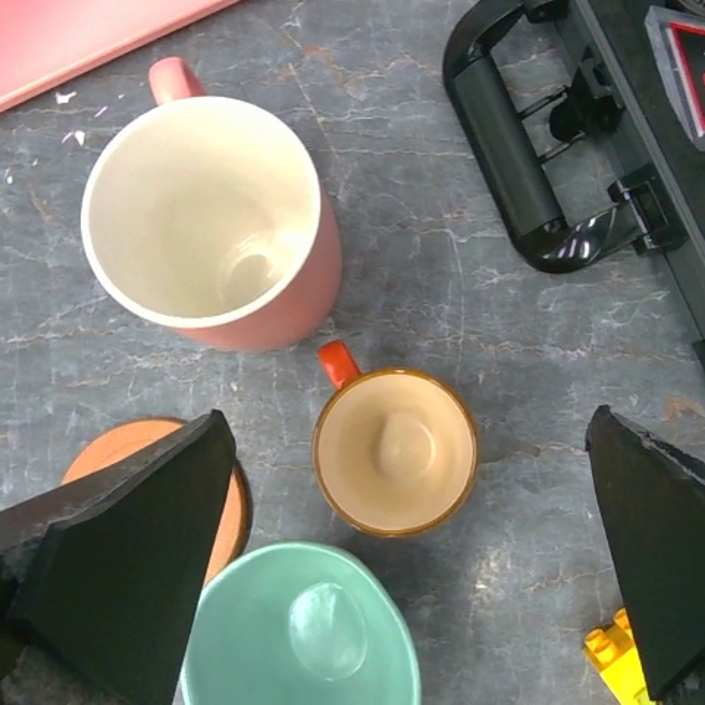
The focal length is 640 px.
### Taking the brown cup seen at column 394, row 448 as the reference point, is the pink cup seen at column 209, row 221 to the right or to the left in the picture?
Left.

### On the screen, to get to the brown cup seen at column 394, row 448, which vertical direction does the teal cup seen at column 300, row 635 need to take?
Up.

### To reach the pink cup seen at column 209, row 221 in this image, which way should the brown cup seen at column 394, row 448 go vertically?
Up.

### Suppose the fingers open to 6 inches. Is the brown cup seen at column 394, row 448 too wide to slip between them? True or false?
False.

